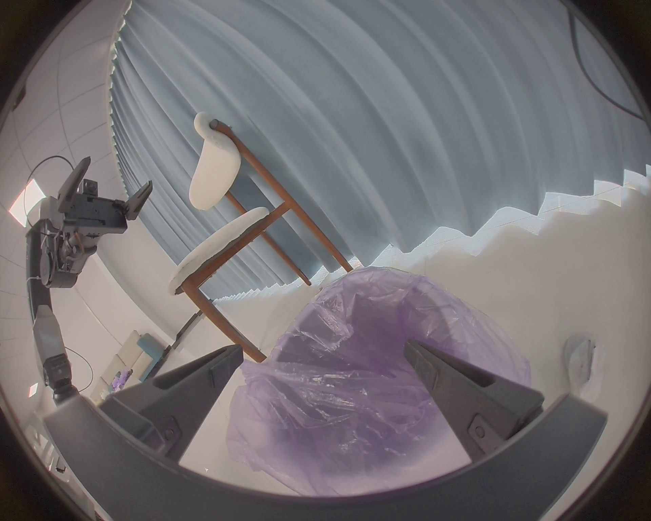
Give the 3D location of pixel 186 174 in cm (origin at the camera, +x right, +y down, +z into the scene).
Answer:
(-77.4, -48.0, 76.3)

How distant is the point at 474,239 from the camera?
0.402 metres

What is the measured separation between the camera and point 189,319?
2.755 metres

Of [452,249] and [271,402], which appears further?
[452,249]

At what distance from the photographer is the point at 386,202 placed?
47.0 centimetres

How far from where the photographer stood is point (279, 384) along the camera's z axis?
0.188 m

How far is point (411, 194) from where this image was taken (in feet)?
1.509

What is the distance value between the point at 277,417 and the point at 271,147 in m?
0.639

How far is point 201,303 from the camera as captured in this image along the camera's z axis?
34.2cm

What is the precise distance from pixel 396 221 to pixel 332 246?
220mm

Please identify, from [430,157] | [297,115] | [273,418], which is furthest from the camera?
[297,115]

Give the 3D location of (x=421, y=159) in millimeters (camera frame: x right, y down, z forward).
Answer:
(263, -275, 401)

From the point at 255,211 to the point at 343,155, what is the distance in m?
0.287

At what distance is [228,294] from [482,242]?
7.457ft

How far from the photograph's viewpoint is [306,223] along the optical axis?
557 mm

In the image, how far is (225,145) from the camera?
38.9 centimetres

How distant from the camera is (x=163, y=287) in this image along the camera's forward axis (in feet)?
8.162

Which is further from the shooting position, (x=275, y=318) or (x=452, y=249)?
(x=275, y=318)

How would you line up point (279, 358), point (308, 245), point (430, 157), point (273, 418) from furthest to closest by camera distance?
point (308, 245), point (430, 157), point (279, 358), point (273, 418)

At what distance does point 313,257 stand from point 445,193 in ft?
2.017

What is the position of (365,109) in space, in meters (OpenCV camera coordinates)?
(0.106, -0.396, 0.365)

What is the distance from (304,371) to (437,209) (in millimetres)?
558

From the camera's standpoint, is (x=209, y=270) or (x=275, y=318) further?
(x=275, y=318)
